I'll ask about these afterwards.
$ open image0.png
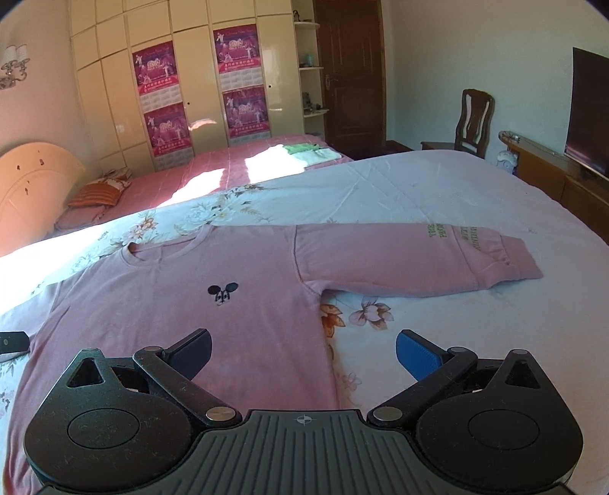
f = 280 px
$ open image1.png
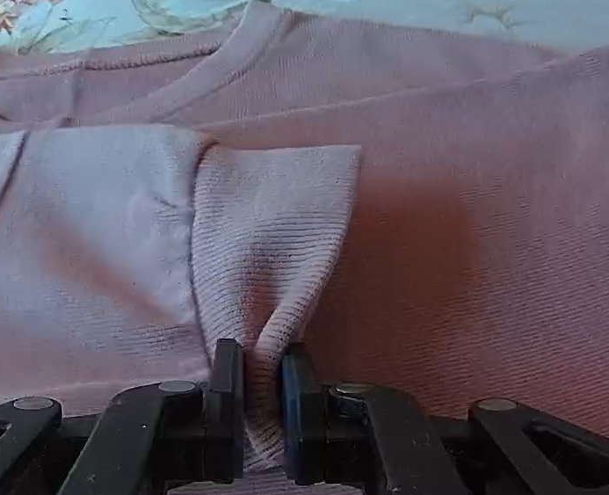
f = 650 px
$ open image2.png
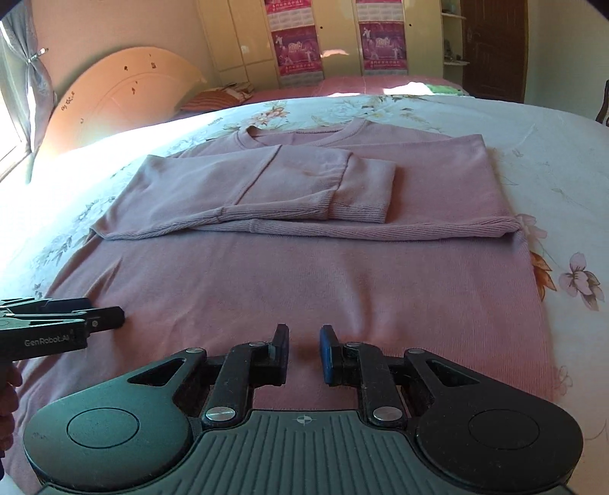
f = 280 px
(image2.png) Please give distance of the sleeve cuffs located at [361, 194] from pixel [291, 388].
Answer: 0.17m
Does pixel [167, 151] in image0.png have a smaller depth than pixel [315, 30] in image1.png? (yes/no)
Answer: no
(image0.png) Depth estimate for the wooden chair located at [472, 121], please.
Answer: 1.92m
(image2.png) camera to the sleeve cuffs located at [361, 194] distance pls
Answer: 0.25m
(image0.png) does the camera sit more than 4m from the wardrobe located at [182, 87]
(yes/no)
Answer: no
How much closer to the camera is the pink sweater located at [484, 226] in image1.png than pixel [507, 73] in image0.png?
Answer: 1.14m
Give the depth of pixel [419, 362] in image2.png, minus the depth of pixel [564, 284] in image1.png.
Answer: -0.12m
